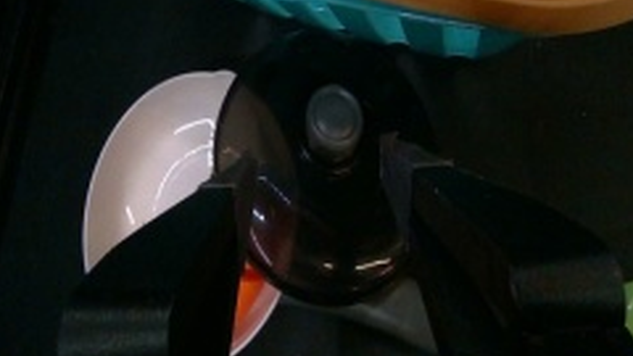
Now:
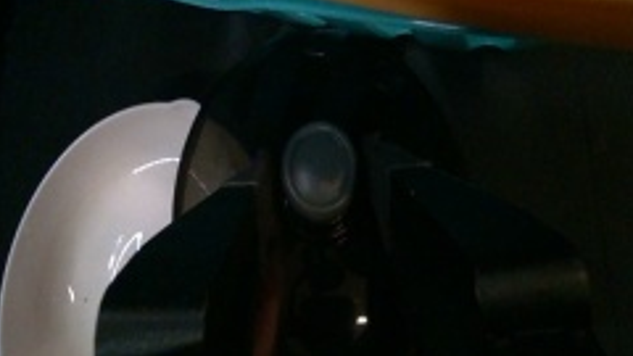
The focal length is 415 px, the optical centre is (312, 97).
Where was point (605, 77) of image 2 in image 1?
[542, 85]
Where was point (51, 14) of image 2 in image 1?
[99, 2]
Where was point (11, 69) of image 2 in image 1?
[60, 46]
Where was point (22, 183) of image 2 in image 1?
[69, 141]
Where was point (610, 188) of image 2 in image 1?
[542, 163]
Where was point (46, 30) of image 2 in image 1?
[94, 15]
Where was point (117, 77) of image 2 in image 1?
[159, 59]
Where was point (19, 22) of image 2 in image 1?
[69, 7]
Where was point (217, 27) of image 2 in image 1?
[247, 25]
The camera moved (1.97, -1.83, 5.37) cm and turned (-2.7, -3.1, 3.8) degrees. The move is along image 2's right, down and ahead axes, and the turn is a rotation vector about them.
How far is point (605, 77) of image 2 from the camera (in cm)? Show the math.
In image 1: (542, 85)
Lens distortion: small
Without the rotation = (542, 85) rotated by (2.7, 3.1, -3.8) degrees = (571, 48)
Shift in x = 571 - 605 = -34 px
Pixels from centre = 571 - 312 = 259 px
Depth = (focal length * move right - pixels from centre * move ahead) / shift = (415 * 1.97 - 259 * 5.37) / (-34) = (817.55 - 1390.83) / (-34) = -573.28 / (-34) = 16.9 cm
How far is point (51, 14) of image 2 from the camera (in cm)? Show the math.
In image 1: (99, 2)
Lens distortion: small, but non-square pixels can throw off triangulation
Depth ~ 26.5 cm
